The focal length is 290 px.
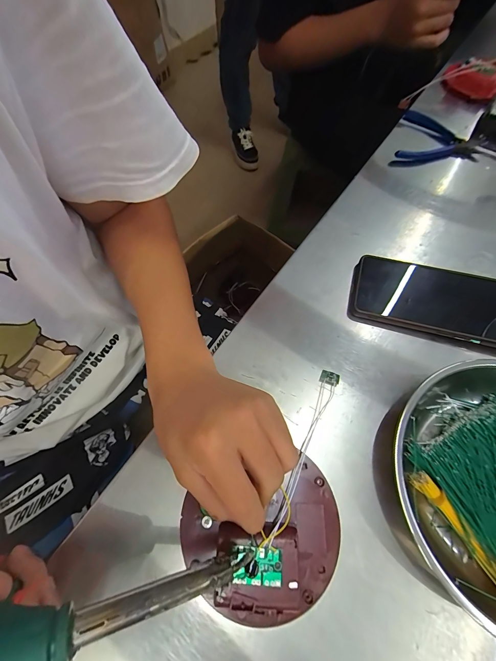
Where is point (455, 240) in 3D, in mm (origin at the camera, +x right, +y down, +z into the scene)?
(400, -173, 551)

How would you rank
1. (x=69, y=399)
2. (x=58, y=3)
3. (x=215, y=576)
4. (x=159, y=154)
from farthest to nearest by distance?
(x=69, y=399)
(x=159, y=154)
(x=215, y=576)
(x=58, y=3)

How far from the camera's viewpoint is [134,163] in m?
0.217

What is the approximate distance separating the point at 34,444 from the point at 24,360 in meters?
0.169

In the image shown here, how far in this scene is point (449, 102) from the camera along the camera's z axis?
19.14 inches

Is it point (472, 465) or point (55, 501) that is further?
point (55, 501)

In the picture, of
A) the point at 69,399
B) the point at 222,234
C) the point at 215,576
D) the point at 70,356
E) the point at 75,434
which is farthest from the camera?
the point at 222,234

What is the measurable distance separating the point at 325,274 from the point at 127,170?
0.242 metres

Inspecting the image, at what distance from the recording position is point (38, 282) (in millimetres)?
215

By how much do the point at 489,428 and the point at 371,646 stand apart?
7.18 inches

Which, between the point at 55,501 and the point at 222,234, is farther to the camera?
the point at 222,234

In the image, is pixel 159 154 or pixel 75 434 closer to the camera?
pixel 159 154

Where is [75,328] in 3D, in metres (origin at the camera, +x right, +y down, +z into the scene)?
(-0.179, -0.002, 0.297)

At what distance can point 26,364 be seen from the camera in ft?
0.847

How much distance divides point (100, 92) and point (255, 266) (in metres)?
0.851

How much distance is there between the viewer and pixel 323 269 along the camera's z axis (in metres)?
0.360

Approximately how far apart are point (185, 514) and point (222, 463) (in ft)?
0.298

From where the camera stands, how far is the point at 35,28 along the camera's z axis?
0.462ft

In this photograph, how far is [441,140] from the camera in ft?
1.365

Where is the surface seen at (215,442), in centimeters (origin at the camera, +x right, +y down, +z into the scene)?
(-2.0, 6.8, 17.4)

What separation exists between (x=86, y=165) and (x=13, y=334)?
0.141m

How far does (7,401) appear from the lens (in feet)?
0.903

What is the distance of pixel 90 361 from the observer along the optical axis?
1.136ft
